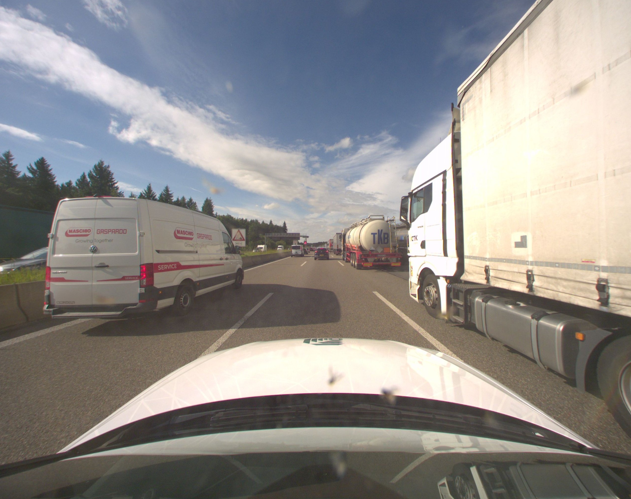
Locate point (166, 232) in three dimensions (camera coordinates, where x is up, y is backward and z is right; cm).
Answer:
(35, -513, -312)

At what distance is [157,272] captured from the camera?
473cm

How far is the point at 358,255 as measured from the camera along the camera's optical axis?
15951 millimetres

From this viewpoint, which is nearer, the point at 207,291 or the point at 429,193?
the point at 429,193

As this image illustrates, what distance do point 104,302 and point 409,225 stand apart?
6411mm

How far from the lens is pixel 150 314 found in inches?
183

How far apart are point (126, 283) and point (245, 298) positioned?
3.67 m

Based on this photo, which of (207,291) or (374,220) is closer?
(207,291)

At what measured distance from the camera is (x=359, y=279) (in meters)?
11.2

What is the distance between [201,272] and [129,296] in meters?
2.21

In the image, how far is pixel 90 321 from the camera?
3836mm

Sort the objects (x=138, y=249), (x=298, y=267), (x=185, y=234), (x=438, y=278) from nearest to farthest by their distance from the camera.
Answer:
1. (x=138, y=249)
2. (x=438, y=278)
3. (x=185, y=234)
4. (x=298, y=267)

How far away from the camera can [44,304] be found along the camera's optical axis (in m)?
3.88

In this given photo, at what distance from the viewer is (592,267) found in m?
1.97

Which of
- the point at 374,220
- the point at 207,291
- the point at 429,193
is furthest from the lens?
the point at 374,220

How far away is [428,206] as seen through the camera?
558cm

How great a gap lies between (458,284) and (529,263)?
5.37ft

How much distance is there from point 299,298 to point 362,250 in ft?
27.6

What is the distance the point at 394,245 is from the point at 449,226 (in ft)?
36.4

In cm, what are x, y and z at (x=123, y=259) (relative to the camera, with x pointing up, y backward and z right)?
(-16, -405, -317)

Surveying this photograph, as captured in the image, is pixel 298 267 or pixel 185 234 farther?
pixel 298 267

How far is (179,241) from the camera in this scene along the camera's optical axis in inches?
219

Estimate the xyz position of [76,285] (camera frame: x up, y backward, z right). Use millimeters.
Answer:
(-557, -3895, -3783)
